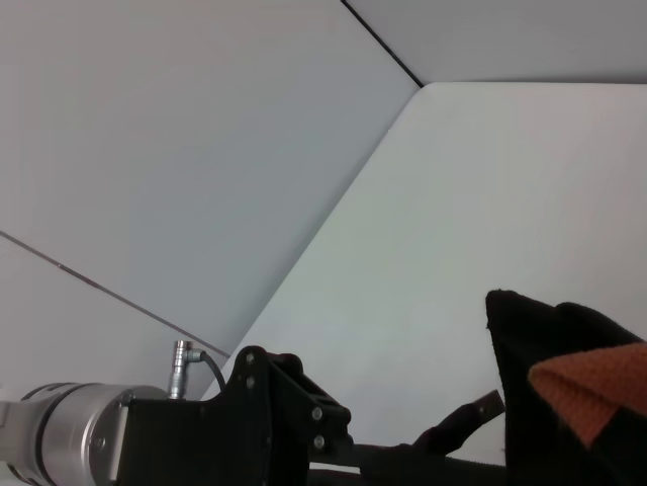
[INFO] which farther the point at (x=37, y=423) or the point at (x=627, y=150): the point at (x=627, y=150)
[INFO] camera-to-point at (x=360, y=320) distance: 58.3cm
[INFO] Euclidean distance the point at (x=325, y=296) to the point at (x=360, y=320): 7.5cm
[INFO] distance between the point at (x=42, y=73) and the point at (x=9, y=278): 20.8cm
